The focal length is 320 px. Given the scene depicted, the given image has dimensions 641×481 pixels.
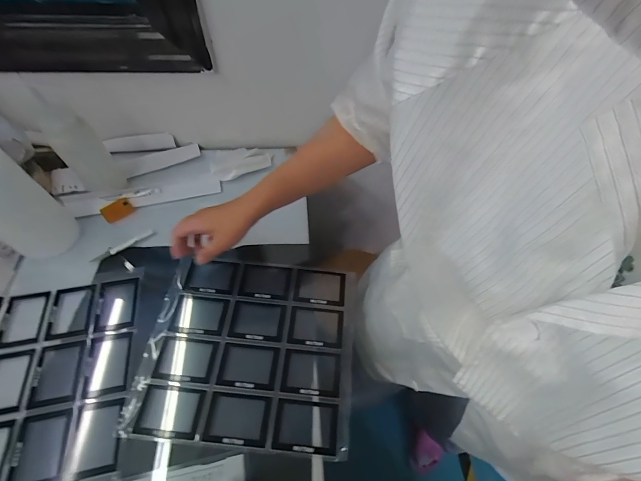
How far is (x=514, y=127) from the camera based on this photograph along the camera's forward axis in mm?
174

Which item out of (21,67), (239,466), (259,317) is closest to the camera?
(239,466)

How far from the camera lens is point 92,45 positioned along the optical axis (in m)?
0.536

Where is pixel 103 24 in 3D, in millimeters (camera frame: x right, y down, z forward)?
(-348, -346, 505)

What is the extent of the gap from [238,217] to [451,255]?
0.968 feet

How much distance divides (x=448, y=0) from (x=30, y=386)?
640 millimetres

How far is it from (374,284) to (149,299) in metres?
0.373

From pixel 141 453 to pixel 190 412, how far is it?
0.070 meters

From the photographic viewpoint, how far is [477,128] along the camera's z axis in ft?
0.608

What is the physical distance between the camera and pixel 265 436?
1.376ft

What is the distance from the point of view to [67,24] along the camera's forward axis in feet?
1.661

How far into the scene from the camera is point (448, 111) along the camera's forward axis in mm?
183

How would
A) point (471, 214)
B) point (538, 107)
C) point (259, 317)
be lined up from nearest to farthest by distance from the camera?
point (538, 107), point (471, 214), point (259, 317)

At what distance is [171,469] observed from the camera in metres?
0.400

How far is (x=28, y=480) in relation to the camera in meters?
0.386

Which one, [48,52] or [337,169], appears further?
[48,52]

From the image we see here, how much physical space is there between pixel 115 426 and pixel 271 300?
26.3 cm

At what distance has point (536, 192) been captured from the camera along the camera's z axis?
16.8 cm

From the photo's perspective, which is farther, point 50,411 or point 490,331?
point 50,411

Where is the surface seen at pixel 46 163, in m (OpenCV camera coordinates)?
(-0.619, -0.173, 0.714)

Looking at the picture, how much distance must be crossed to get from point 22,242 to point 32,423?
11.17 inches

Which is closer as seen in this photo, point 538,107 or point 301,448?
point 538,107

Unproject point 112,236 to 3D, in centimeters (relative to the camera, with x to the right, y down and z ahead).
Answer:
(-39.7, -0.7, 60.3)
